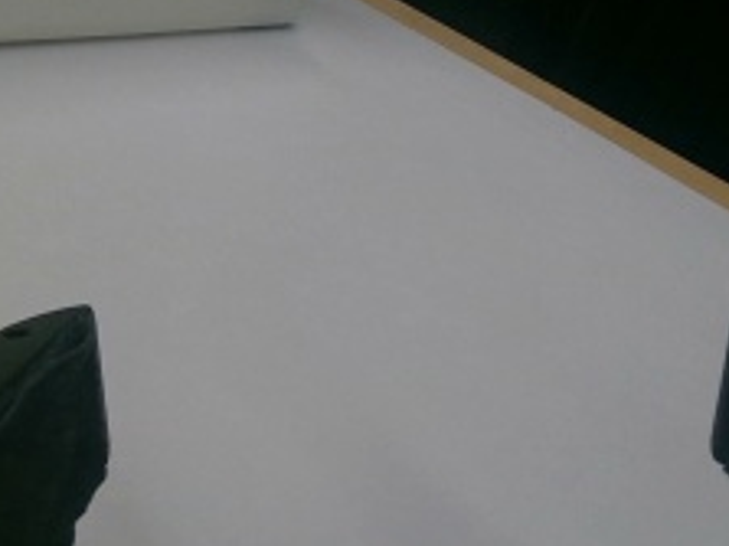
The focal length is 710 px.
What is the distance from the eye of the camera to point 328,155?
33.2 cm

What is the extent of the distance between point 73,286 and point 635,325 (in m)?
0.213

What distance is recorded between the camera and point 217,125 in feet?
1.070

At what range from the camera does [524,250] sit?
0.312m

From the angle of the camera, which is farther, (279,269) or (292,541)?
(279,269)

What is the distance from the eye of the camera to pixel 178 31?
1.281ft

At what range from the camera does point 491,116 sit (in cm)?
42.2

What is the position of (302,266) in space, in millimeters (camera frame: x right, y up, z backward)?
(-23, 2, -260)

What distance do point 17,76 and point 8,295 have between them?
0.483 ft

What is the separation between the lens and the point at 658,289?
31.6 cm

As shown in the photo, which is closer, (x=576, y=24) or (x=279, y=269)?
(x=279, y=269)

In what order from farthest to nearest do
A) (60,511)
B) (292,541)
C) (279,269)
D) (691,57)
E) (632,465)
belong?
(691,57)
(279,269)
(632,465)
(292,541)
(60,511)

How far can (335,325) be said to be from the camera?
240mm

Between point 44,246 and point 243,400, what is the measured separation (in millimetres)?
89

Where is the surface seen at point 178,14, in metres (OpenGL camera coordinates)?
(-0.100, 0.138, -0.381)

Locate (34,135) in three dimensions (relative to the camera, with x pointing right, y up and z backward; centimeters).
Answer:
(-13.2, 5.5, -28.0)

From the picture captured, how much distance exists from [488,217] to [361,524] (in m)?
0.179

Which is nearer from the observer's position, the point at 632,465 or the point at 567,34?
the point at 632,465

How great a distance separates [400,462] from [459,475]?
18 millimetres

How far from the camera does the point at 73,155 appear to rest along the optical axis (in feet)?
0.909

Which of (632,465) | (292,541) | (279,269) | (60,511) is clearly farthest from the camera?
(279,269)

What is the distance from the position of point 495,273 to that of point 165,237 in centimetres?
13.1

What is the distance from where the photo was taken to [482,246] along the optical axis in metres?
0.304
